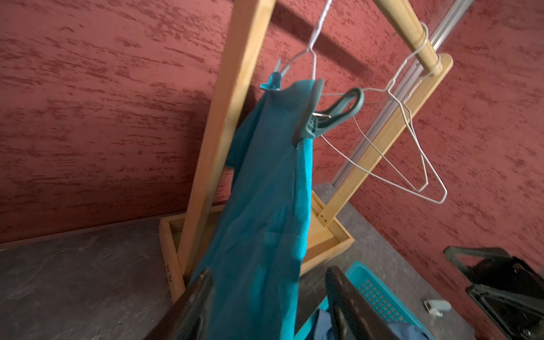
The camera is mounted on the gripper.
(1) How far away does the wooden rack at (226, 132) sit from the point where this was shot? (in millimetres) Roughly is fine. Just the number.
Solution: 217
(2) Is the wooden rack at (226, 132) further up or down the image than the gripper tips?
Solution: up
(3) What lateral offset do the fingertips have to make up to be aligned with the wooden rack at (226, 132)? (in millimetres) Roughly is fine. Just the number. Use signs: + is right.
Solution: -49
